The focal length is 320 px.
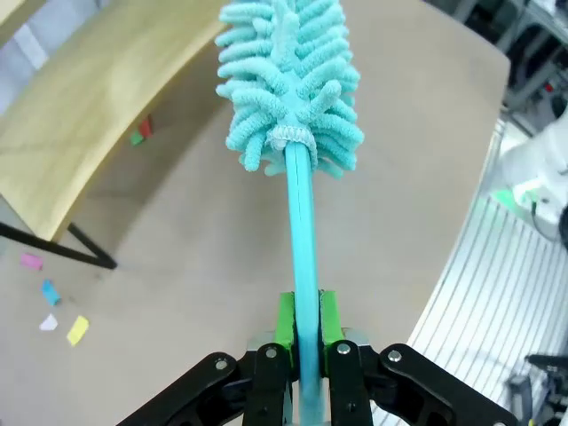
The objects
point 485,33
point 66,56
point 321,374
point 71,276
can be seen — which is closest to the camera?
point 321,374

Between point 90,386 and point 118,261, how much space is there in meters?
0.191

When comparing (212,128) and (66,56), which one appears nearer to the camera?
(66,56)

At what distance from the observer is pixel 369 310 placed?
0.407 meters

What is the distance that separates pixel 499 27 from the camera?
1581 mm

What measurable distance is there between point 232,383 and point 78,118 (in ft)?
1.029

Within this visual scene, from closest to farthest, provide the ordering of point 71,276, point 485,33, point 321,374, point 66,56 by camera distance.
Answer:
point 321,374 < point 66,56 < point 71,276 < point 485,33

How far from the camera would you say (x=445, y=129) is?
487 millimetres

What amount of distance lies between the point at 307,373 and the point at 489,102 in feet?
2.050

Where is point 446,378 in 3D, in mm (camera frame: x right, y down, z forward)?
(48, 48, 80)

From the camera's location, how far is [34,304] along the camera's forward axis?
14.65 inches

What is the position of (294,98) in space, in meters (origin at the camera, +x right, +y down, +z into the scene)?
(0.003, -0.049, 0.125)

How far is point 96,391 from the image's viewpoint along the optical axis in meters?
0.351

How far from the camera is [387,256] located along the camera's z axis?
42.6cm

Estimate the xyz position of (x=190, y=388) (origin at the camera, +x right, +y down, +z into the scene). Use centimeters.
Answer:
(-2.9, 5.1, 8.5)

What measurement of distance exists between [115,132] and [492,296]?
0.703 m

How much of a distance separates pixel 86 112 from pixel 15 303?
34.7 cm

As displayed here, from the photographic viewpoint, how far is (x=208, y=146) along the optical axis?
0.451m

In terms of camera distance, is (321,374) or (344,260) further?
(344,260)

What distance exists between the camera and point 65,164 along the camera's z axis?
262 mm

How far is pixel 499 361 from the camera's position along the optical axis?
1.734ft

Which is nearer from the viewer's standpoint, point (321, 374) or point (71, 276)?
point (321, 374)

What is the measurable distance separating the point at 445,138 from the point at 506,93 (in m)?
1.656
